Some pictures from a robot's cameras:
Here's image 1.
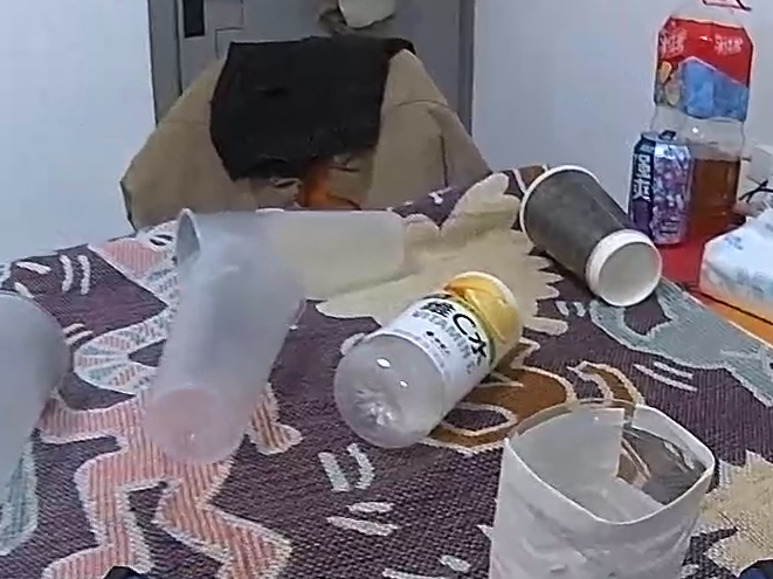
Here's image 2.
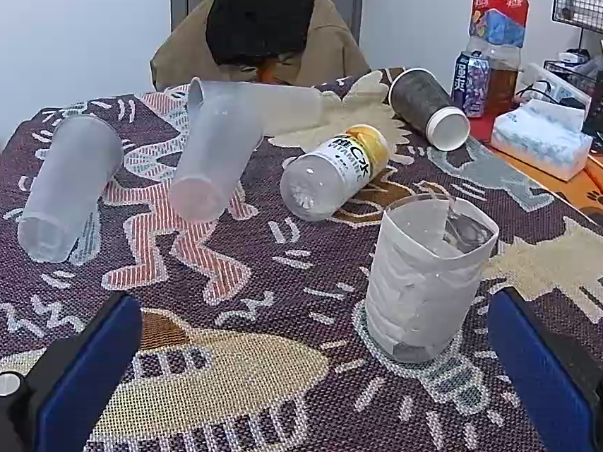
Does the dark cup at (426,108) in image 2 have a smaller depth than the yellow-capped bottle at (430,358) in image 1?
nope
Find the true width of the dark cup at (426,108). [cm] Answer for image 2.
7.2
